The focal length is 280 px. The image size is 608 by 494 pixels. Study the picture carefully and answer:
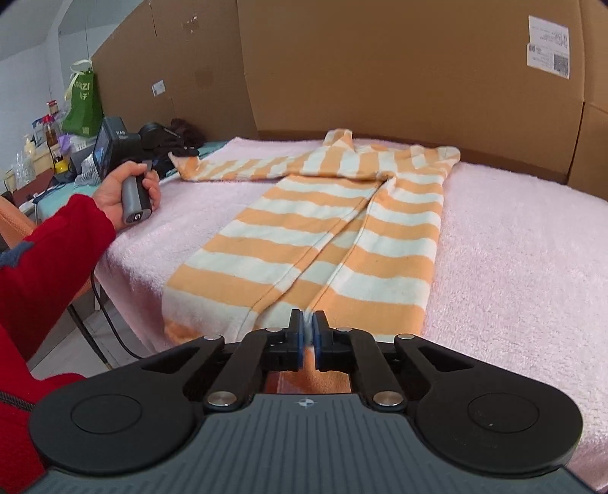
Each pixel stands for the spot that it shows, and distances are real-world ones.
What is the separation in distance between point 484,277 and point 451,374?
0.172 m

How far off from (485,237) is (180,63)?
872 millimetres

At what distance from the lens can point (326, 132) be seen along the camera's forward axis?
54.5 cm

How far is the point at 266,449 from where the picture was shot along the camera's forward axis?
0.040 metres

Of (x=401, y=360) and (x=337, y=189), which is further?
(x=337, y=189)

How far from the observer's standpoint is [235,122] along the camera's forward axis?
26.97 inches

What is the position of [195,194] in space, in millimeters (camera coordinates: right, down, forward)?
(-156, -76, 369)

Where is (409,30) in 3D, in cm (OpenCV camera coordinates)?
(16.6, -35.6, 33.8)

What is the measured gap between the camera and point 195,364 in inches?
2.80

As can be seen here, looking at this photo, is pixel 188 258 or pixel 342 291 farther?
pixel 188 258

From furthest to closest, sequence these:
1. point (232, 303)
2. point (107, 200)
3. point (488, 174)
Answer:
point (488, 174)
point (107, 200)
point (232, 303)

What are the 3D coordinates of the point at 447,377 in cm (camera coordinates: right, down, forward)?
(3.5, 3.2, 5.9)

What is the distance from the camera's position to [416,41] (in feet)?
1.130

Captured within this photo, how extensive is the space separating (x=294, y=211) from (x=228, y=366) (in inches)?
8.77

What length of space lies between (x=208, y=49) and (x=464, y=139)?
2.134 ft

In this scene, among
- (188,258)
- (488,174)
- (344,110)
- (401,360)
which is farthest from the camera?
(344,110)

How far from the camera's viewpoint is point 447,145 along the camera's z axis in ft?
1.414

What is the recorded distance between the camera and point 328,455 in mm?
39

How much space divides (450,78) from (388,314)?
1.345 feet

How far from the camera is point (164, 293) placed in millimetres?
206

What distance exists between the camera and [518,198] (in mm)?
307

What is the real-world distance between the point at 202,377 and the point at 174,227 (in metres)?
0.262

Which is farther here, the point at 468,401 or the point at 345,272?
the point at 345,272
